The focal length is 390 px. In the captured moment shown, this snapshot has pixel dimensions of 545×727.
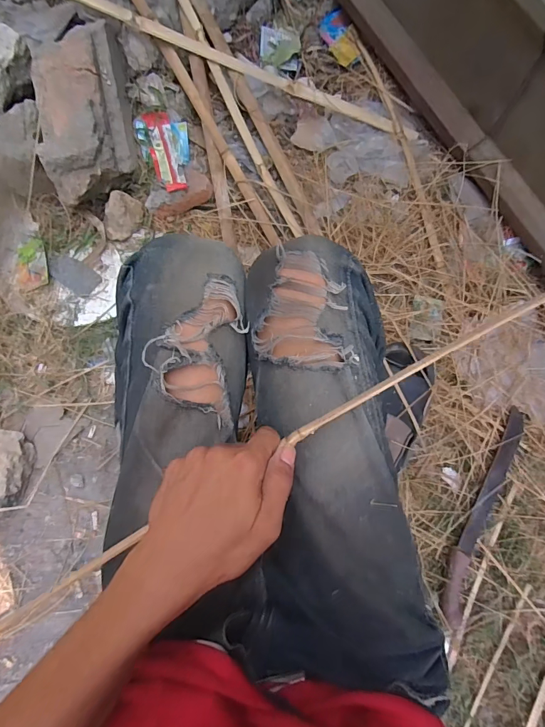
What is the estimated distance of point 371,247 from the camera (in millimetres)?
810

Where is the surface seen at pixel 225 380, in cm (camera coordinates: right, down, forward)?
(-4.5, 1.6, 37.0)

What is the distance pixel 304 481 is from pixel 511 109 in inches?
30.63

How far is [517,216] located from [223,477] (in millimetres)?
818

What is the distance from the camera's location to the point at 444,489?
2.439 feet

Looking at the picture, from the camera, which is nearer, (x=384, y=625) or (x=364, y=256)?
(x=384, y=625)

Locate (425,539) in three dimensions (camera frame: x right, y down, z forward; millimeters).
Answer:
(286, 331, 723)

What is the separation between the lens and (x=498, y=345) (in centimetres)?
77.6

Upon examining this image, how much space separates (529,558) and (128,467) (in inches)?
29.68

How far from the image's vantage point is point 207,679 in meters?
0.322

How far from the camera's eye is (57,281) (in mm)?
798

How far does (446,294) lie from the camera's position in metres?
0.795

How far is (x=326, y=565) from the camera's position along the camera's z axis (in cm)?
36.3

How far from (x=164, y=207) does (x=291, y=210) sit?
0.881ft

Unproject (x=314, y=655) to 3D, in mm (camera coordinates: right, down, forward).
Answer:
(40, 274, 361)

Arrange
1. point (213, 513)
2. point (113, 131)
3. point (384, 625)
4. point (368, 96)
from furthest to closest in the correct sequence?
point (368, 96)
point (113, 131)
point (384, 625)
point (213, 513)

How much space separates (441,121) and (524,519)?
0.829 meters

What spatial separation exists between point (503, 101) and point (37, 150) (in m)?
0.851

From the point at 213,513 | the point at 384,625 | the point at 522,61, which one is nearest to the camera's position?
the point at 213,513

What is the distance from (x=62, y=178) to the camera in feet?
2.366

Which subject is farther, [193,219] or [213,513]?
[193,219]

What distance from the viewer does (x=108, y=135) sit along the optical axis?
0.726 metres
